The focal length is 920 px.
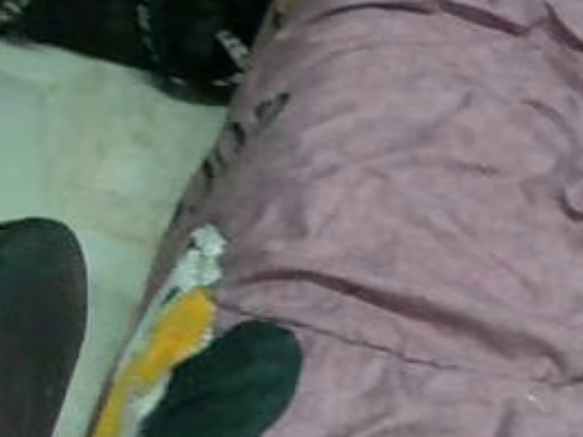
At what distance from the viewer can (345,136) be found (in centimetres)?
57.2

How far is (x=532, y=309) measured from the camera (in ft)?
1.585

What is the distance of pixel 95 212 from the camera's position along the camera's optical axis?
103.4 cm

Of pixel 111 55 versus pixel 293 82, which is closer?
pixel 293 82

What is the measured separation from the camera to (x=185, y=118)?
115.8cm

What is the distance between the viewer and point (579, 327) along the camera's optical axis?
47.9 cm

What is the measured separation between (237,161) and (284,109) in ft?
0.157

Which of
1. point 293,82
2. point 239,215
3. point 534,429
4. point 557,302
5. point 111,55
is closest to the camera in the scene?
point 534,429

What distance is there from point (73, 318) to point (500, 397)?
1.242ft

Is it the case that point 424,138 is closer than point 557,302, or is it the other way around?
point 557,302

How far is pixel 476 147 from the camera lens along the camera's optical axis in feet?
1.895

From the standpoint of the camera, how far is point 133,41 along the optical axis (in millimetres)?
1162

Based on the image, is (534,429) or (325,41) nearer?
(534,429)

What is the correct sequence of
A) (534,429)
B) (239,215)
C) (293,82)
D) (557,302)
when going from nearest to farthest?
1. (534,429)
2. (557,302)
3. (239,215)
4. (293,82)

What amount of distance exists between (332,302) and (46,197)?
633mm

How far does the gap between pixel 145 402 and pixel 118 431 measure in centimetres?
4.2

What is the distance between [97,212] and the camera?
103.4 cm

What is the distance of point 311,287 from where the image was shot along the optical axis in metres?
0.491

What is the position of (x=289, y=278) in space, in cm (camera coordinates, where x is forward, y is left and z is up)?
(49.7, 0.1, -3.2)

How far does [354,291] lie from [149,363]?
0.442 ft

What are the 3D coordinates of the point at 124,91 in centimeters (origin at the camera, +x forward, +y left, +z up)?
(117.2, 21.2, 16.2)

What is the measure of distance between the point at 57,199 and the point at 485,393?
69.8cm

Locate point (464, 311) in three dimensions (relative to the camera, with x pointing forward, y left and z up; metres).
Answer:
(0.472, -0.090, -0.048)
